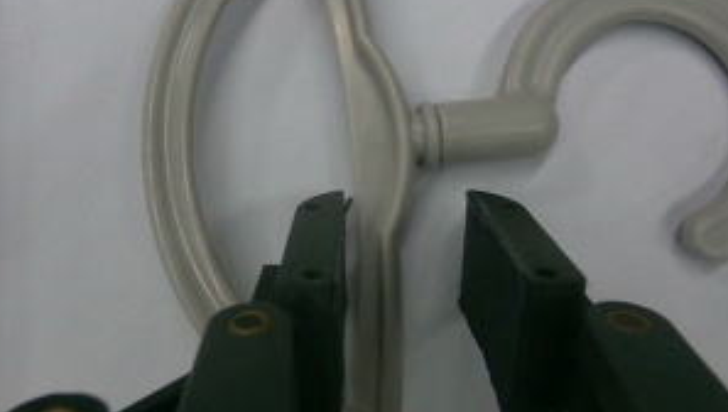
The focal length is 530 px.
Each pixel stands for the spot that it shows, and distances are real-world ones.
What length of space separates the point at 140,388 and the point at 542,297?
82mm

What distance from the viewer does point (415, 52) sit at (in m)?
0.116

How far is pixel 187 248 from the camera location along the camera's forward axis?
0.344 feet

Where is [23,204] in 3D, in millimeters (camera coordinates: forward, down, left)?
(112, 0, 73)

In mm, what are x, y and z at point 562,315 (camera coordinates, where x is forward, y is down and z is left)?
(69, 14, -26)

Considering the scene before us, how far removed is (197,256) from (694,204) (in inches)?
4.08

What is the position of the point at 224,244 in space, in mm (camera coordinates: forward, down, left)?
(111, 8, 29)

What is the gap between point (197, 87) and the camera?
0.360 feet

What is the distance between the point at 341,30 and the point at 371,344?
63mm

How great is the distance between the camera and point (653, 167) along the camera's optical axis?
0.113m

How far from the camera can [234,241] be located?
0.111 m

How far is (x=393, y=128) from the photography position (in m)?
0.106

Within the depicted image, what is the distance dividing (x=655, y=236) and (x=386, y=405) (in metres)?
0.066

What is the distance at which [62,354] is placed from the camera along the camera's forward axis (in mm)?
108

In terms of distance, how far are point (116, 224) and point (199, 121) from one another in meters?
0.028

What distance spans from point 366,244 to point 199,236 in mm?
33

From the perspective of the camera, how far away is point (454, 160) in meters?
0.107

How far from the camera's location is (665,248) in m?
0.111
